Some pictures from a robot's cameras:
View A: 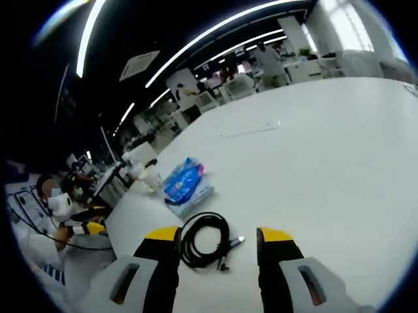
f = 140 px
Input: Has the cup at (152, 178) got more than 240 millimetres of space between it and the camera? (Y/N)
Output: Y
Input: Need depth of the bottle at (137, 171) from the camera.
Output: 441 millimetres
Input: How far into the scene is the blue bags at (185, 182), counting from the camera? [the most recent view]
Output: 371 millimetres
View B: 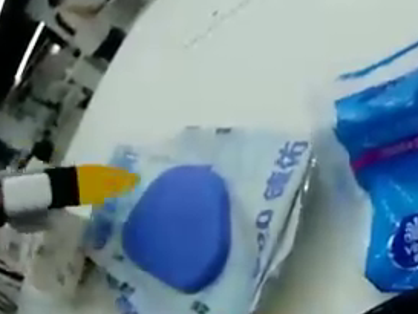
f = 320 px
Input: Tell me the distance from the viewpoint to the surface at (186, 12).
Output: 521 millimetres
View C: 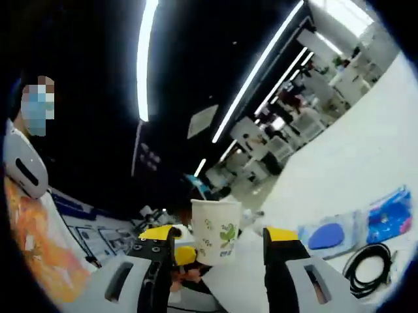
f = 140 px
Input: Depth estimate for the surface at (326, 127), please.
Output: 1805 millimetres
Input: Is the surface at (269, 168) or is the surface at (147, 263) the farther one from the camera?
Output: The surface at (269, 168)
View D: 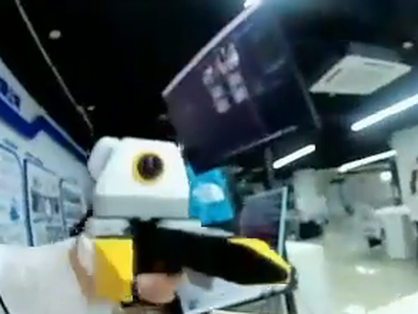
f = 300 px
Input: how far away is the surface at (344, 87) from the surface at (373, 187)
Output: 2287 millimetres
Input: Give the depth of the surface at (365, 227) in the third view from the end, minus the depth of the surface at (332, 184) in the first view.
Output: -59 millimetres
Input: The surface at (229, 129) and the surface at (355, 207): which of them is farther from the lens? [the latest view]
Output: The surface at (355, 207)
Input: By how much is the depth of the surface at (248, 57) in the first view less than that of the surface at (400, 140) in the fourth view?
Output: 2194 millimetres
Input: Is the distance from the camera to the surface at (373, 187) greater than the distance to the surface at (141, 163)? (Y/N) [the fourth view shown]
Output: Y
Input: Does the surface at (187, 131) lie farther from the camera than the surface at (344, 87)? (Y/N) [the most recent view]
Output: N
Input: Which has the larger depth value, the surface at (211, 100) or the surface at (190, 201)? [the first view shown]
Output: The surface at (211, 100)
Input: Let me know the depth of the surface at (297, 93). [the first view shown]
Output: 542 millimetres
